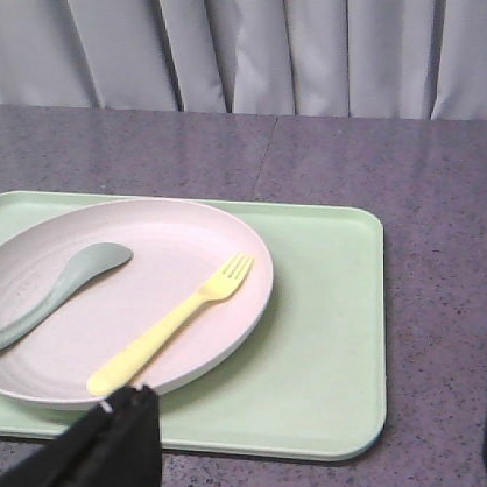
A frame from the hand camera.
1. If the image were mirrored left-to-right, which side would the grey-green spoon located at (92,261) be on relative to the fork located at (224,282), right or left?
Right.
2. If this image were mirrored left-to-right, would the grey-green spoon located at (92,261) then be to the right or left of the fork located at (224,282)?
Right.
